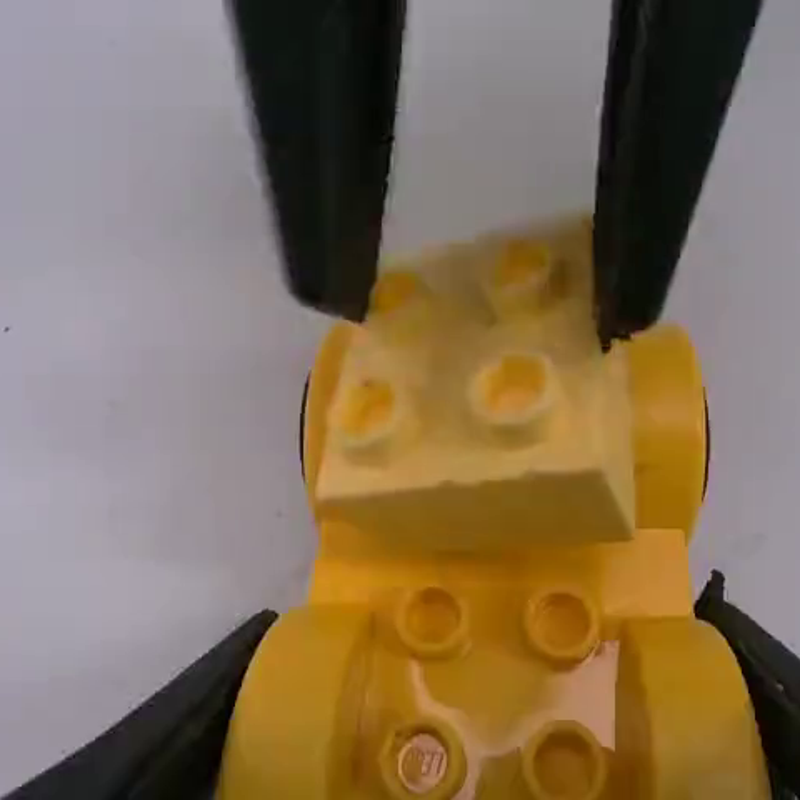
[request] State the gripper-frame displacement from the fingertips to the pale yellow block at pixel (x=475, y=417). Give it in meters.
[reply] Left by 0.00 m, up by 0.04 m, back by 0.01 m
